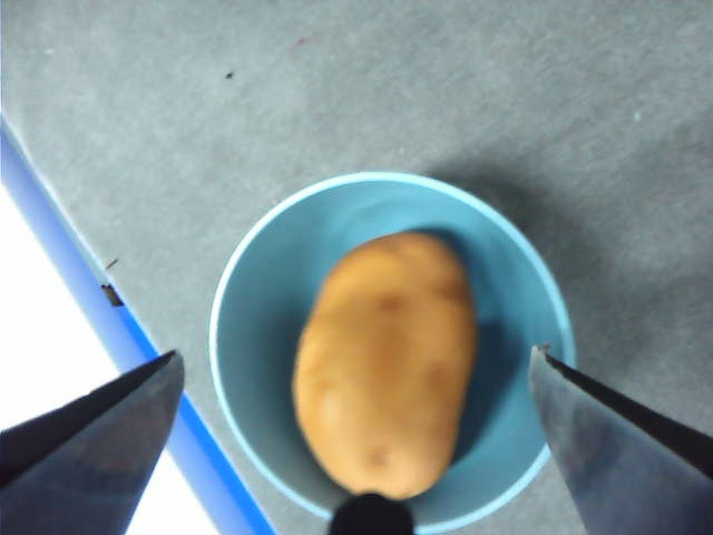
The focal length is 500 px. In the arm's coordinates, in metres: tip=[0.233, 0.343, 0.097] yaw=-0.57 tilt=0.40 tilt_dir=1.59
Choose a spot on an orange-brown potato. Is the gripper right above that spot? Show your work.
Orange-brown potato: pixel (386, 359)
Spot straight below the gripper: (378, 348)
Gap right in the image: about 0.002 m
Gap up in the image: about -0.003 m
Image right, in the arm's axes = (cos(yaw), sin(yaw)) = (cos(-0.57), sin(-0.57)) = (0.842, -0.540)
Image up, in the arm's axes = (-sin(yaw), cos(yaw)) = (0.540, 0.842)
Move = gap right * image right + gap up * image up = 0.002 * (0.842, -0.540) + (-0.003) * (0.540, 0.842) = (0.000, -0.004) m
Target = tip + move = (0.233, 0.343) + (0.000, -0.004) = (0.233, 0.339) m
Distance to move = sqrt(0.000^2 + (-0.004)^2) = 0.004 m
Lined up (within 0.02 m)? 0.004 < 0.02, so yes
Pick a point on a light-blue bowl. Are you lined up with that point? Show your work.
Light-blue bowl: pixel (262, 333)
Spot straight below the gripper: (378, 348)
Gap right in the image: about -0.051 m
Gap up in the image: about -0.003 m
Image right, in the arm's axes = (cos(yaw), sin(yaw)) = (cos(-0.57), sin(-0.57)) = (0.842, -0.540)
Image up, in the arm's axes = (-sin(yaw), cos(yaw)) = (0.540, 0.842)
Move = gap right * image right + gap up * image up = -0.051 * (0.842, -0.540) + (-0.003) * (0.540, 0.842) = (-0.045, 0.025) m
Target = tip + move = (0.233, 0.343) + (-0.045, 0.025) = (0.188, 0.368) m
Distance to move = sqrt((-0.045)^2 + 0.025^2) = 0.051 m
Lined up (within 0.02 m)? 0.051 >= 0.02, so no
